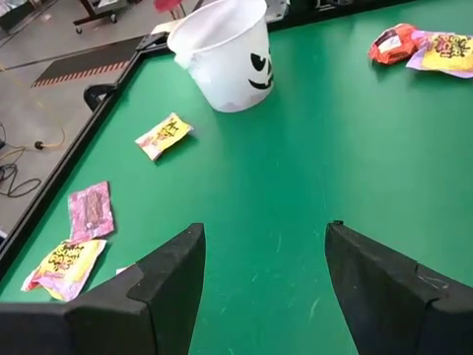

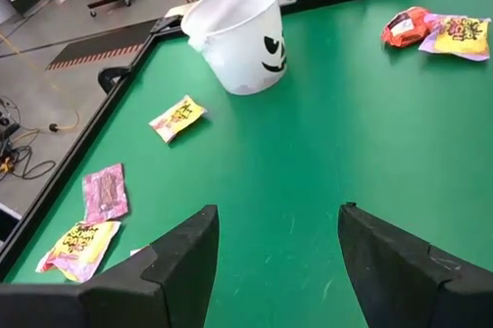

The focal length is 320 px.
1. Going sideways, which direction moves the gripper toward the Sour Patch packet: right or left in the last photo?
left
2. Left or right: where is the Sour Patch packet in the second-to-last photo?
left
